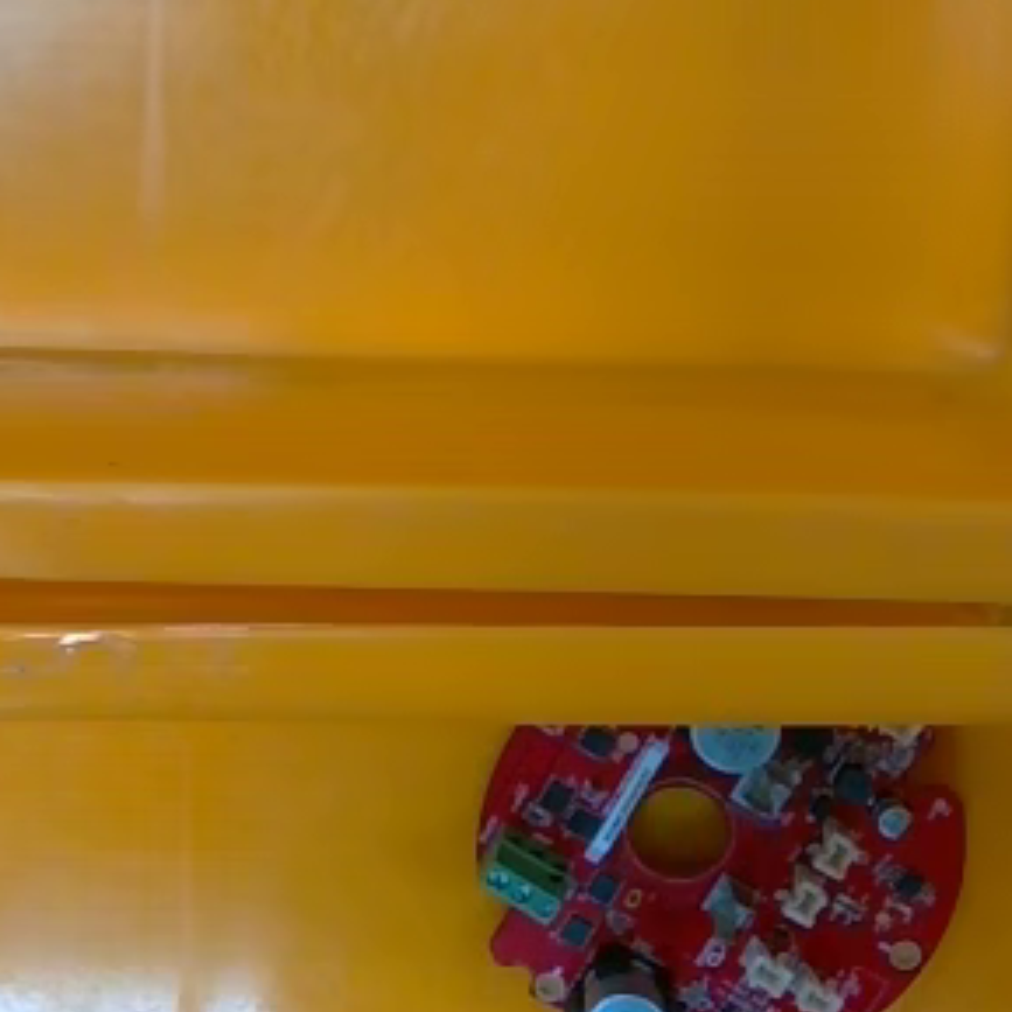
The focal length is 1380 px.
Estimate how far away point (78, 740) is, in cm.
26.7
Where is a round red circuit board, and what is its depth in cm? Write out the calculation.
Location: (817, 887)
Edge pixels: (502, 898), (954, 898)
Size in the image = 954 - 502 = 452 px
Actual size ≈ 8.6 cm
Depth = focal length · actual size / size in the image = 1380 · 8.6 / 452 = 26.3 cm
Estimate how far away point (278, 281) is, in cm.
24.3
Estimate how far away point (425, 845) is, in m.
0.274
